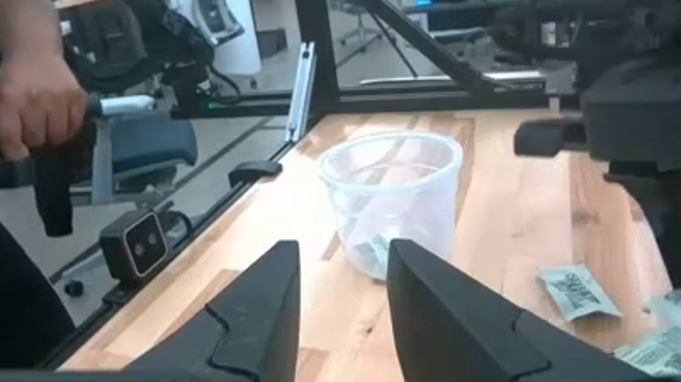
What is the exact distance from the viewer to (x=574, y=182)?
52.2 centimetres

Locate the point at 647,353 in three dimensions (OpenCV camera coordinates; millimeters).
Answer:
(164, 87, 316)

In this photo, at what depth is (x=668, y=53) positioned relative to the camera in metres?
0.286

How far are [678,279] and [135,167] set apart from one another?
1.603m

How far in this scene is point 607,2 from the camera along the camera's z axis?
0.975ft

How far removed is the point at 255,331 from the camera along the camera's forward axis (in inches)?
2.70

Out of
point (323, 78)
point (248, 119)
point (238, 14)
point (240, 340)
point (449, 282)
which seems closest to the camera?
point (240, 340)

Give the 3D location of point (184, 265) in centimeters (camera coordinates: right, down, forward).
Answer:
(-13.5, 6.4, 47.0)

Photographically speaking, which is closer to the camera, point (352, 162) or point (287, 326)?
point (287, 326)

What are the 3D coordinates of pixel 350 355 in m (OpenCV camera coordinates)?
(0.005, 0.101, 0.346)

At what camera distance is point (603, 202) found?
0.479m

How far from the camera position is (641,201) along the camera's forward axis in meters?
0.315

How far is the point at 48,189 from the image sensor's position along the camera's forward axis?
168.5 centimetres

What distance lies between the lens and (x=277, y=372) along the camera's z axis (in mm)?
74

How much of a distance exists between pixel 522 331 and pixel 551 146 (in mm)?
293

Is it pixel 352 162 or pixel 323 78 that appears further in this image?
pixel 323 78

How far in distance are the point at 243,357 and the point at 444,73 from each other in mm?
797

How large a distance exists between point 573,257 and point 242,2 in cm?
458.0

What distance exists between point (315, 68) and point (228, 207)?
0.980ft

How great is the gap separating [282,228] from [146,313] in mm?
150

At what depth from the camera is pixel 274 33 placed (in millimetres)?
4787

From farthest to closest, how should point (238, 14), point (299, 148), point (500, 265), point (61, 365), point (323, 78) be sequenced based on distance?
point (238, 14) → point (323, 78) → point (299, 148) → point (500, 265) → point (61, 365)

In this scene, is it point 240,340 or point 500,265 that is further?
point 500,265
